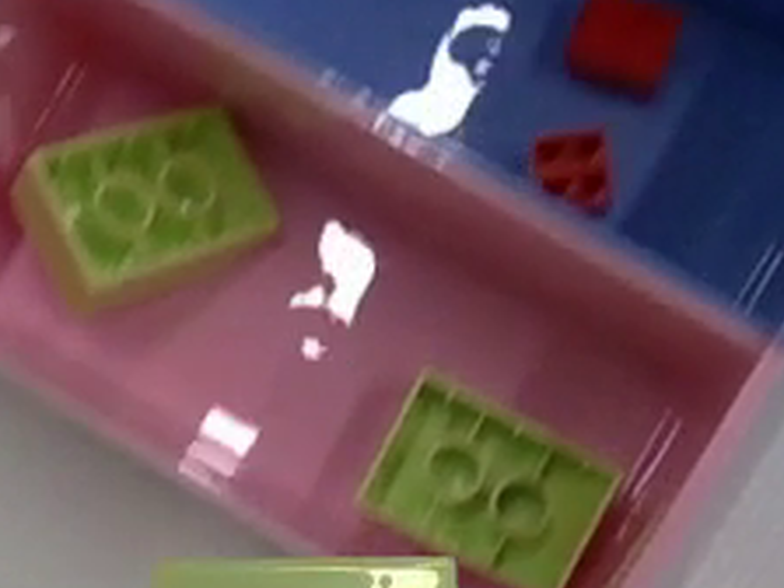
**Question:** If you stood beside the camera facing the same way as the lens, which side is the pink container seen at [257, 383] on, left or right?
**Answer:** left

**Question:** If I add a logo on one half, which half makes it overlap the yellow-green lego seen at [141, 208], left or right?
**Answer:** left

